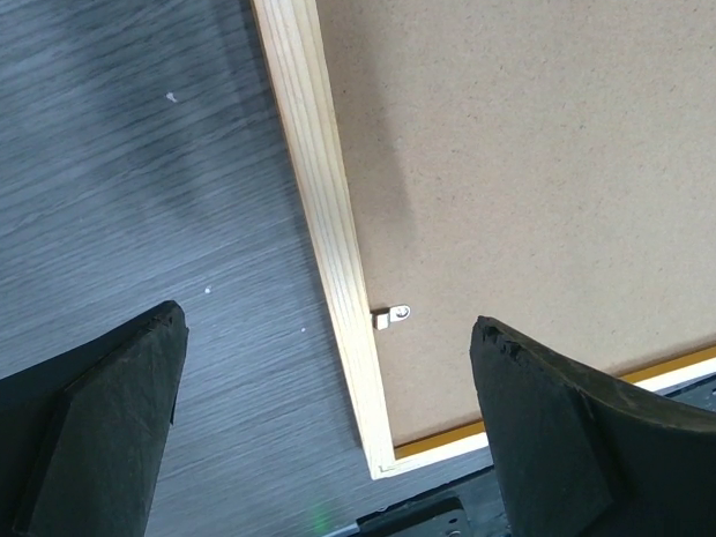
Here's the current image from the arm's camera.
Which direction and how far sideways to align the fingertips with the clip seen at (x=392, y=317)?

2.6cm to the right

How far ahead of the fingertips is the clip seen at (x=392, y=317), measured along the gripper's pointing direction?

4.0cm

